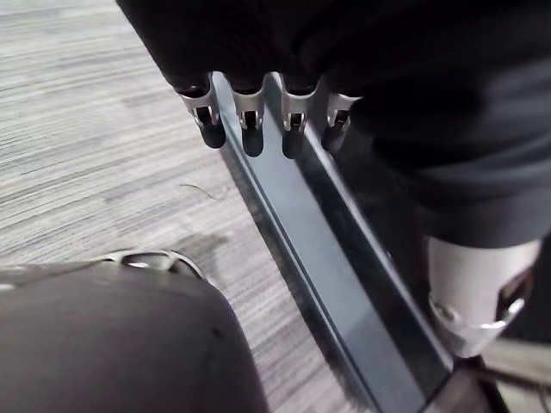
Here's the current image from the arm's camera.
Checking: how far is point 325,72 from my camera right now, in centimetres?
about 7.0 cm
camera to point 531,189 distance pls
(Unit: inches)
about 2.7 in
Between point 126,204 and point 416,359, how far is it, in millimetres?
about 657 mm
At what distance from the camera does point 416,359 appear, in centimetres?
about 51.6 cm
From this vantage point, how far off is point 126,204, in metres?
about 0.539 m
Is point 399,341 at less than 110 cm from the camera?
yes
